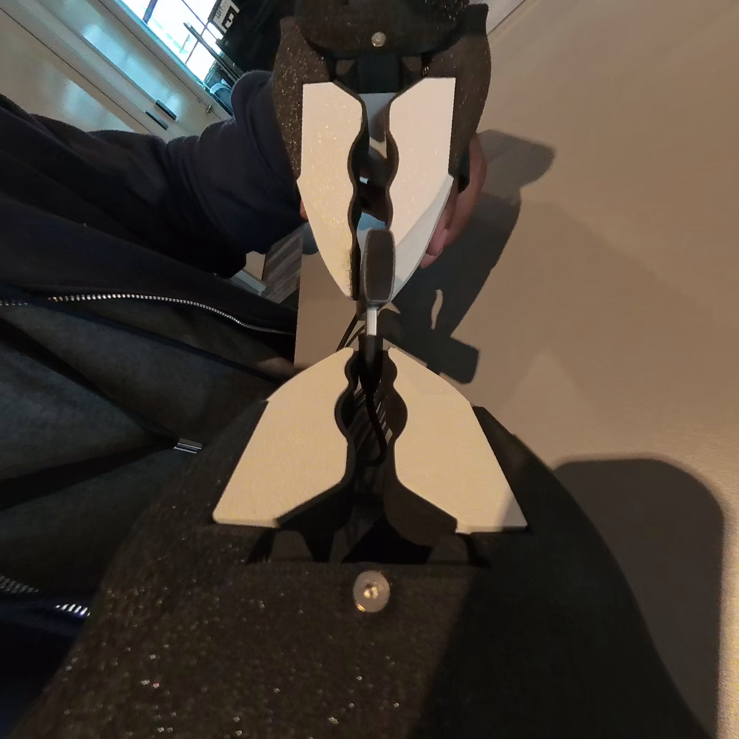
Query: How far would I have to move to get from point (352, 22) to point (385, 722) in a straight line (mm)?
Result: 213 mm
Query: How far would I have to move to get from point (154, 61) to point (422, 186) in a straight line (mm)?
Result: 4384 mm
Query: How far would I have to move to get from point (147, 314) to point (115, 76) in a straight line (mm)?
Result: 3471 mm
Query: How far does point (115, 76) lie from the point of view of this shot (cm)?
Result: 235 cm
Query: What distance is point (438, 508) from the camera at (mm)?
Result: 67 mm
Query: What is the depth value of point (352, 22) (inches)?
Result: 5 in
